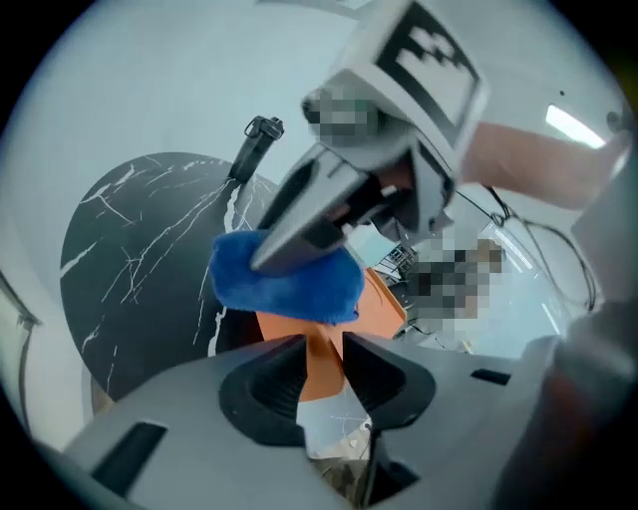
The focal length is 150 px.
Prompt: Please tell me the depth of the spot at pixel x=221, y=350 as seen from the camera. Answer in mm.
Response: 112

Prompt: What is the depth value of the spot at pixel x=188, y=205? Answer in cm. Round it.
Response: 20

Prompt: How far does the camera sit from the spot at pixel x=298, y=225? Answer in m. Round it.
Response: 0.09

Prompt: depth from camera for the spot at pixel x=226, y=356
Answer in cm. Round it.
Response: 5

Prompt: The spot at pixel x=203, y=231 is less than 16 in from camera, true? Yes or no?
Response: Yes

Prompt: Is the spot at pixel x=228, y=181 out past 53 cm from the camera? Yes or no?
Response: No

